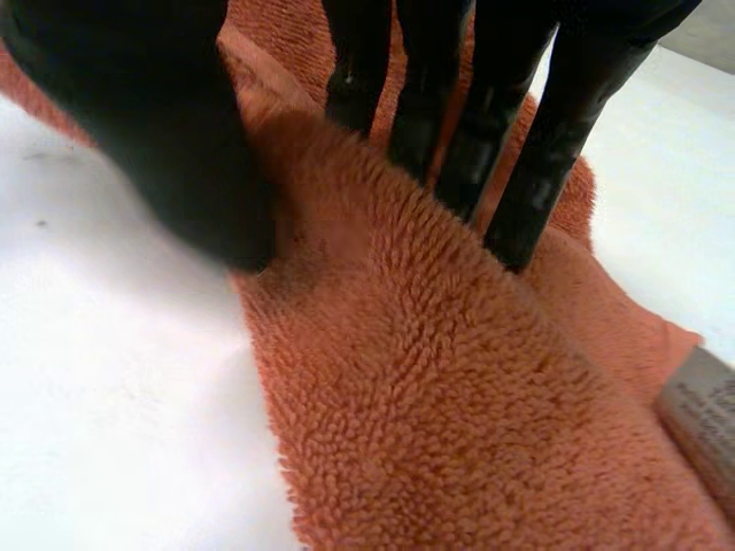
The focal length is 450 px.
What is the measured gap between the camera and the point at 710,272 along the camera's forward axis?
316mm

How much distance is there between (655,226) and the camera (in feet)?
1.130

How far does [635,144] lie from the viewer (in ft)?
1.363

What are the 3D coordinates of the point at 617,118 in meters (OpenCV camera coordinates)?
(0.251, -0.151, 0.444)

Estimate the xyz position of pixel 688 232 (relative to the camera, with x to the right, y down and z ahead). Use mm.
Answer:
(246, -30, 339)

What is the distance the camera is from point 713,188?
368 millimetres

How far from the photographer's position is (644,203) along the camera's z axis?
361mm

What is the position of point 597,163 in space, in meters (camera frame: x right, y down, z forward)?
(0.207, -0.096, 0.397)

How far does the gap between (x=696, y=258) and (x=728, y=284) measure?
0.026m

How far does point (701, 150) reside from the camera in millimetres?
405

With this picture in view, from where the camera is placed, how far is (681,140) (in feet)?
1.370

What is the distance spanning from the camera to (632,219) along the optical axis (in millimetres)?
351

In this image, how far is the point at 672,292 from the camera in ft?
1.020
